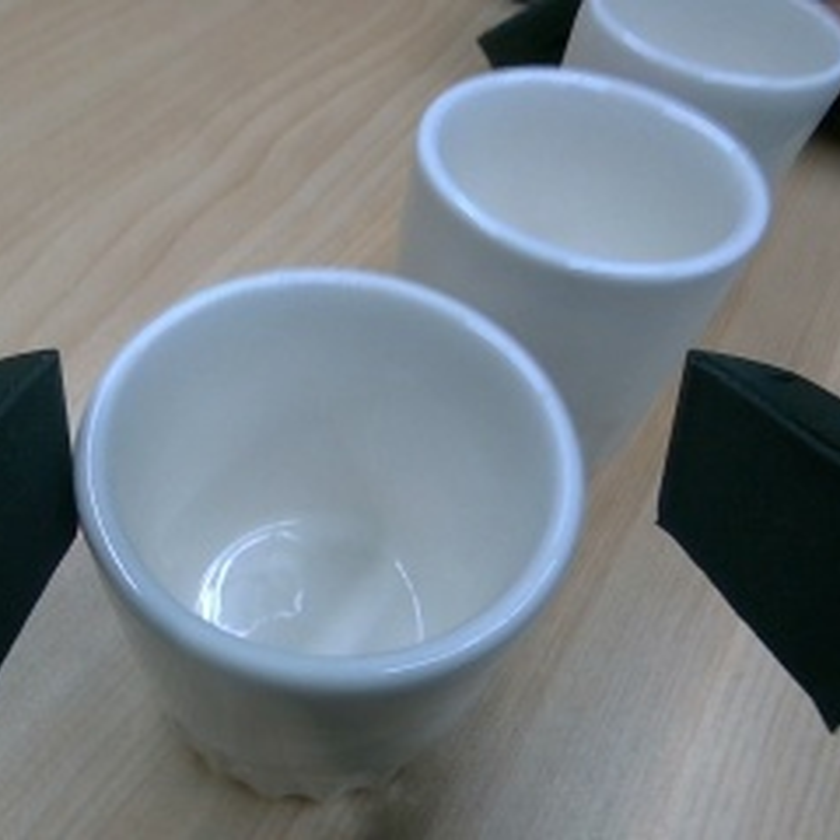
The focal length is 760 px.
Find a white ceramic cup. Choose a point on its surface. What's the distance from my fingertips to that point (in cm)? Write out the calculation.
Where the fingertips would meet: pixel (359, 387), depth ≈ 10.8 cm
White ceramic cup: pixel (586, 208), depth ≈ 16.3 cm
Forward = object depth - fingertip depth = 16.3 - 10.8 = 5.5 cm
Right of the fingertips ≈ 5.1 cm
Down from the fingertips ≈ -4.1 cm
Straight-line distance = √(forward² + right² + down²) = √(5.5² + 5.1² + (-4.1)²) = 8.5 cm
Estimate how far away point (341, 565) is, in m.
0.148
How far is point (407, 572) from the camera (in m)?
0.144
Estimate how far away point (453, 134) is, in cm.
14.6
